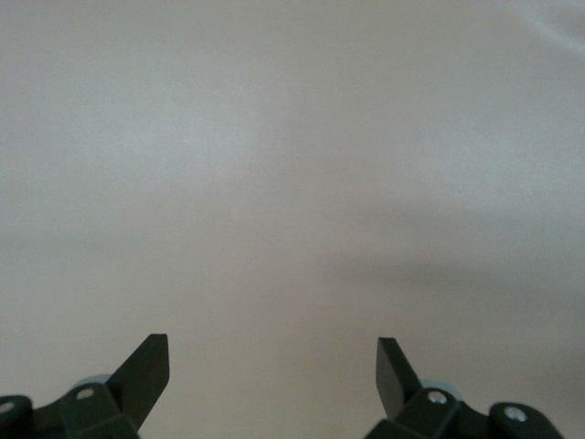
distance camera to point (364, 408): 621 millimetres
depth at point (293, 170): 571 millimetres
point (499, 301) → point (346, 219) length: 295 millimetres
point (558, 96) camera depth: 552 millimetres
